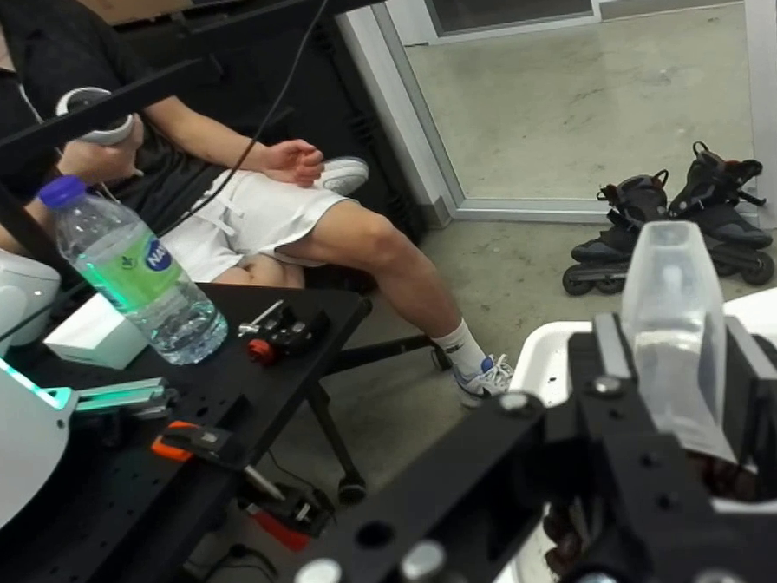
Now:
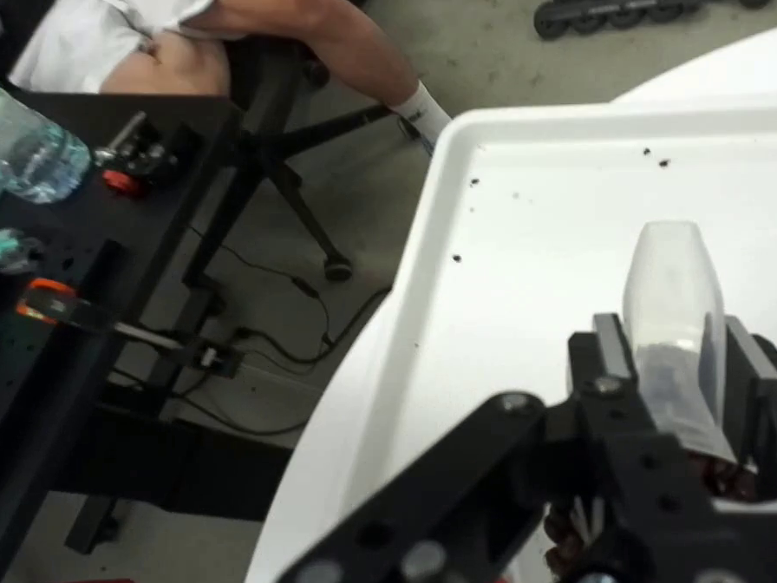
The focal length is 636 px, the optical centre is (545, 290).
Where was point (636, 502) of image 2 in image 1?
on the gripper
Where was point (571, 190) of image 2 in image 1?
hidden
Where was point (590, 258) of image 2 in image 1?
hidden
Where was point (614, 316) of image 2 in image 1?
moved
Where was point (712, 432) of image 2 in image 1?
moved
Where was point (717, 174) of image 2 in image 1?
hidden
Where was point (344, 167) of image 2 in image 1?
[372, 390]
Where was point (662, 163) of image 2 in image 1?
hidden
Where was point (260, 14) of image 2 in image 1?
[343, 249]
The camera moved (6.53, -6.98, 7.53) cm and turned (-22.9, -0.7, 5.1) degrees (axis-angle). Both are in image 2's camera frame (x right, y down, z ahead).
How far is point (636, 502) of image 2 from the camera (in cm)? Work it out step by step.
Match in image 1: it moves with the camera, so can't triangulate
Estimated depth ≈ 9.0 cm
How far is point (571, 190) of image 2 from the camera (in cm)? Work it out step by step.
Match in image 1: hidden, so can't triangulate
Estimated depth ≈ 47.2 cm
